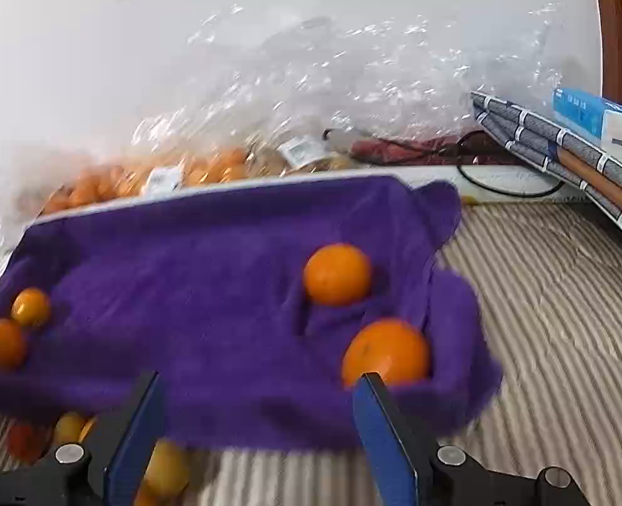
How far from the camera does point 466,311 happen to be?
176mm

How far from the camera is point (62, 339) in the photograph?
0.775 ft

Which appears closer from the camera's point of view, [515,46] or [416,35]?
[416,35]

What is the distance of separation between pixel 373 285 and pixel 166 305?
142mm

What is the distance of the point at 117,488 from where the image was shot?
2.24 inches

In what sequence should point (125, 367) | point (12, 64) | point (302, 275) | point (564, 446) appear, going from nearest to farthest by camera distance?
point (564, 446) < point (125, 367) < point (302, 275) < point (12, 64)

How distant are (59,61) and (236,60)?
0.256 metres

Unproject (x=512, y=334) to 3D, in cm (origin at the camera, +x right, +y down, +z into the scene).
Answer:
(12.3, 4.6, 20.6)

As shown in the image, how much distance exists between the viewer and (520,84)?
15.49 inches

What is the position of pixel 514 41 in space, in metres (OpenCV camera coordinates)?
(0.269, -0.271, 0.389)

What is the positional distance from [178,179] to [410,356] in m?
0.320

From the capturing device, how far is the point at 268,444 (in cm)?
15.9

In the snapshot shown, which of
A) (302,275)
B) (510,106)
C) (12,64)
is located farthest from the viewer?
(12,64)

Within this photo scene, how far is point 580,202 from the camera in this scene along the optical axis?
314 mm

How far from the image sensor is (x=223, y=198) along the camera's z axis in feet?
1.066

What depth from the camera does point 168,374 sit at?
0.203 meters

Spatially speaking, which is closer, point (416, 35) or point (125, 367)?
point (125, 367)

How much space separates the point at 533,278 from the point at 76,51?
0.572 m

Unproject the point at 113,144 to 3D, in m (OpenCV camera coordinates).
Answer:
(-0.268, -0.156, 0.469)

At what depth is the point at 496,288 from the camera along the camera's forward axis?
9.43 inches

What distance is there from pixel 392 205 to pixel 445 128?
115mm

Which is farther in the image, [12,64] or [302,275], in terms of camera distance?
[12,64]

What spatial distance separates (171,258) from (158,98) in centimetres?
26.0
